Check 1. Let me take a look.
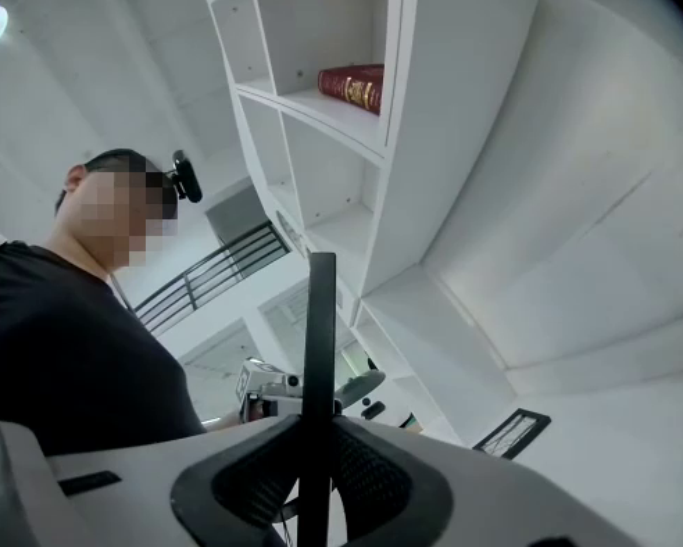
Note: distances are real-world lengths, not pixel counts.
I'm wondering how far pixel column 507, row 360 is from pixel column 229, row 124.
4310 mm

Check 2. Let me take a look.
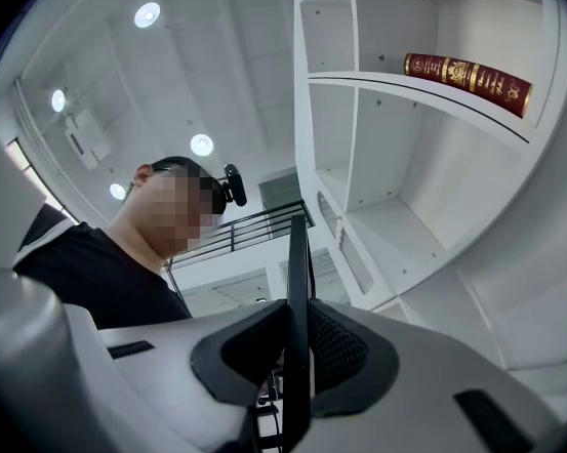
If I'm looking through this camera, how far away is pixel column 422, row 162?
341 mm

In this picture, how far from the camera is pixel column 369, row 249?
417 mm

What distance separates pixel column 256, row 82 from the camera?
2454 mm

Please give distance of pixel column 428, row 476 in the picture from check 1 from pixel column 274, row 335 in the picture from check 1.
2392 mm

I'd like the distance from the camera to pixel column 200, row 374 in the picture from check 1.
2726 mm

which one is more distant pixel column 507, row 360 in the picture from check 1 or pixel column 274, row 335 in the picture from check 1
Pixel column 274, row 335 in the picture from check 1

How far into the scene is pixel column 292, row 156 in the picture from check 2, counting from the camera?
3714 mm

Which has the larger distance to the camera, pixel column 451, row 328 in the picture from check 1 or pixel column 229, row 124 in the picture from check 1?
Pixel column 229, row 124 in the picture from check 1

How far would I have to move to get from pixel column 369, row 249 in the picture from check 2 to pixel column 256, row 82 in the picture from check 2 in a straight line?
3726 mm

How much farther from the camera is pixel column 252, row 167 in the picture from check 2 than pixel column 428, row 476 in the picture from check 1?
3699 mm

